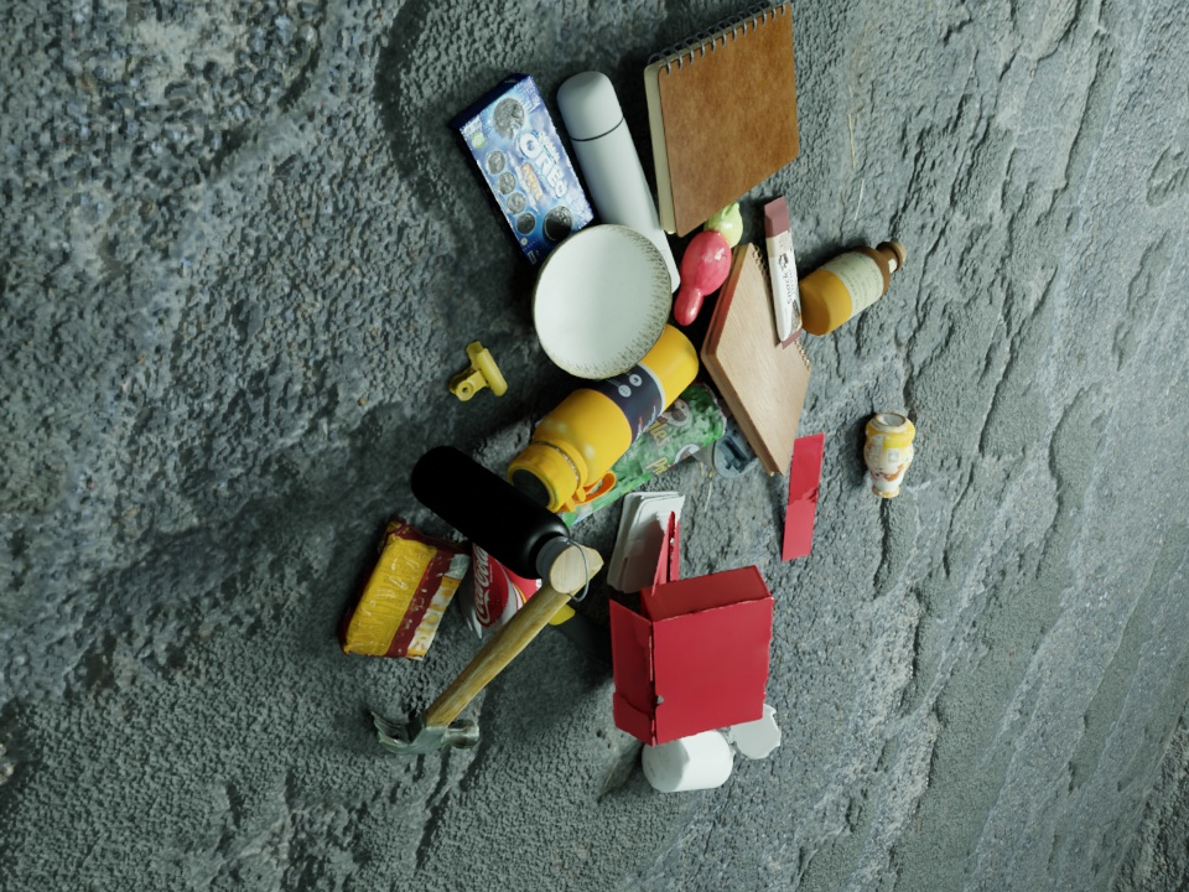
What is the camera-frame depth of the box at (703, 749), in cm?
142.1
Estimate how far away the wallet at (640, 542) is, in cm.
126.8
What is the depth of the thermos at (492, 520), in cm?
98.9
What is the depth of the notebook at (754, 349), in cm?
123.1
